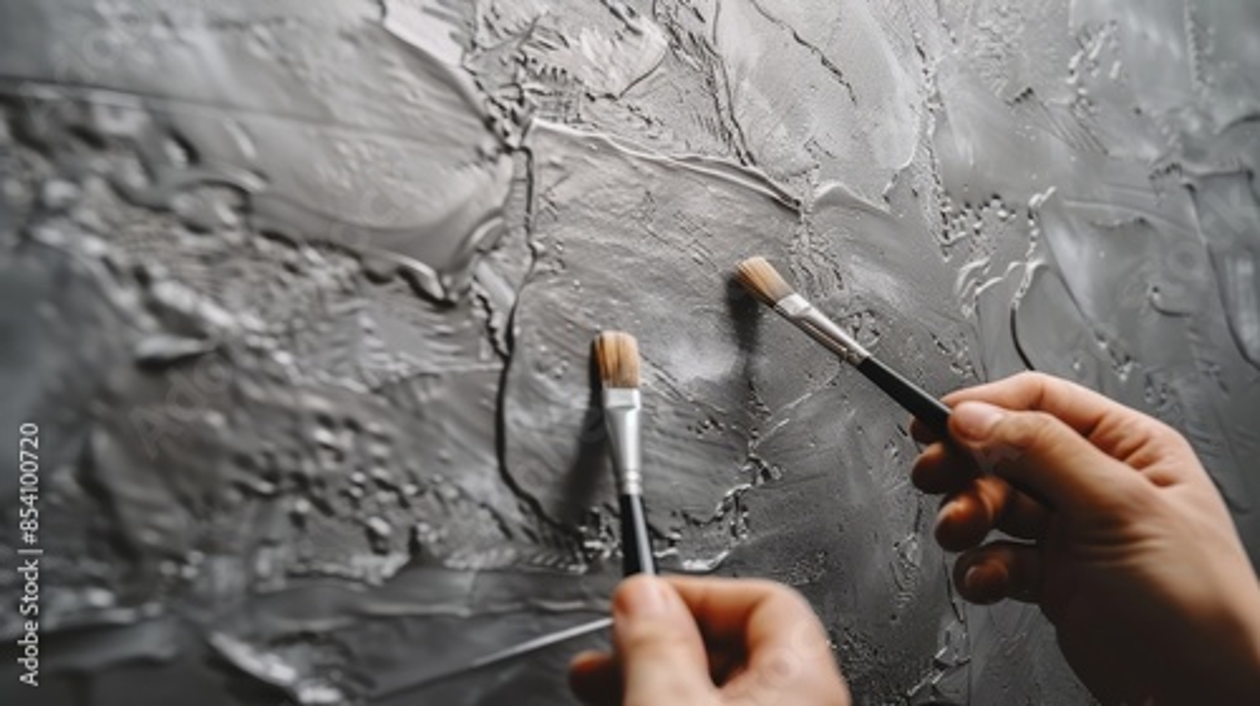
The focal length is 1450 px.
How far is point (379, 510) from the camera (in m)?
0.444
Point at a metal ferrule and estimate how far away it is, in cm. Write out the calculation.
Pixel: (626, 437)
Opposite edges: (621, 389), (631, 492)
Span in pixels = √((631 - 621)² + (492 - 389)²) = 103 px
True span ≈ 3.5 cm
Depth = focal length · true span / span in pixels = 1450 · 3.5 / 103 = 49.3 cm
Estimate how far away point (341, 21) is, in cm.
45.9
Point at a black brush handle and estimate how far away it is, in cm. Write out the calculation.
Pixel: (926, 409)
Opposite edges: (863, 361), (1052, 505)
Span in pixels = √((1052 - 863)² + (505 - 361)²) = 238 px
True span ≈ 8.9 cm
Depth = focal length · true span / span in pixels = 1450 · 8.9 / 238 = 54.2 cm
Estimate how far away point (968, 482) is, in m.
0.559
